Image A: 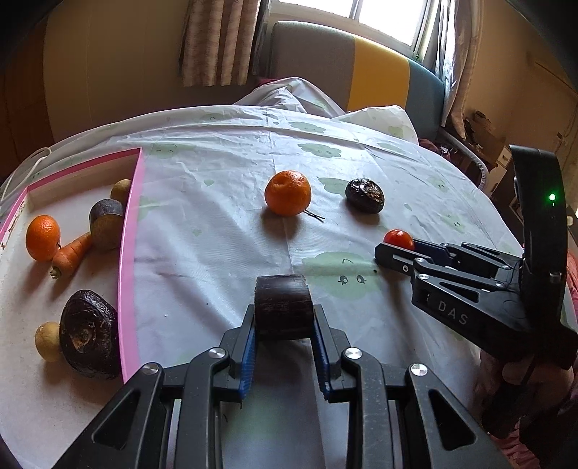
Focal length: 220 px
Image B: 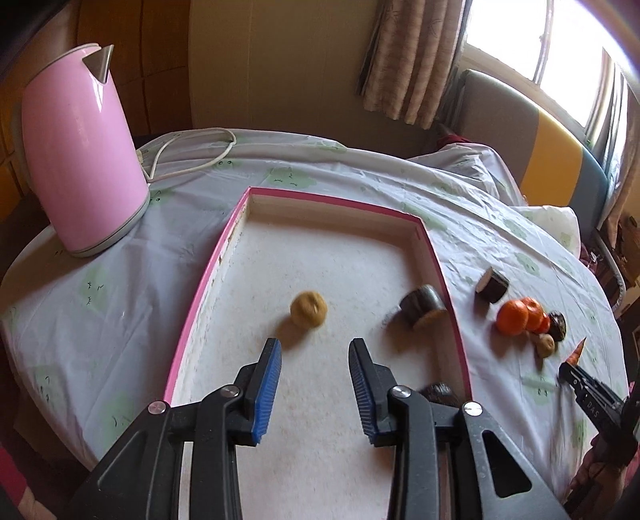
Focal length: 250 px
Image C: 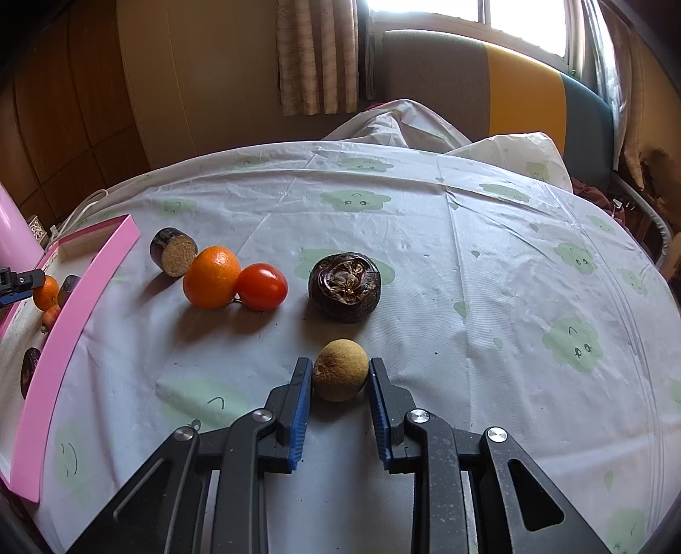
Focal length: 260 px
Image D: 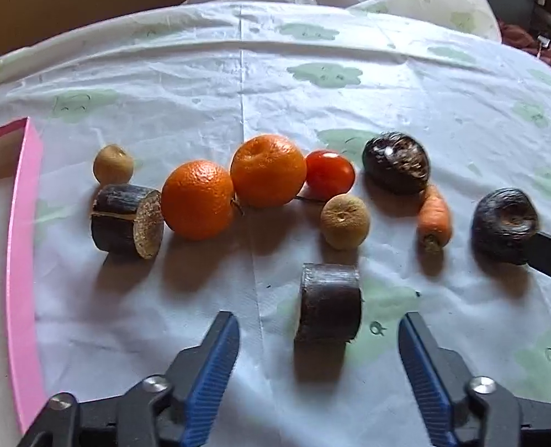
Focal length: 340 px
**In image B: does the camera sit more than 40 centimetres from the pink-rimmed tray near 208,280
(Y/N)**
N

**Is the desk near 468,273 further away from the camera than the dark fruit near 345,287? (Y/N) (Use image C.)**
Y

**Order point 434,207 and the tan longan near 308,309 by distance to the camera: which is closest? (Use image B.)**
the tan longan near 308,309

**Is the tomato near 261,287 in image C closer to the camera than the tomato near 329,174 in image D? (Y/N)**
Y

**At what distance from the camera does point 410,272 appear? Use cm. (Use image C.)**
around 17.1 centimetres

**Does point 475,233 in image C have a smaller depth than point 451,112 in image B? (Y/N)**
Y

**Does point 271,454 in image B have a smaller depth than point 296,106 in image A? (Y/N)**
Y

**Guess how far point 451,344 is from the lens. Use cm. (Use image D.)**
around 14.1 centimetres

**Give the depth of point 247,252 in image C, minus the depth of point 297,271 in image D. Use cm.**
2.8 centimetres

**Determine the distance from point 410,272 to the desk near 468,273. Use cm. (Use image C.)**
around 4.4 centimetres

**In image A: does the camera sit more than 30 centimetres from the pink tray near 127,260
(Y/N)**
N

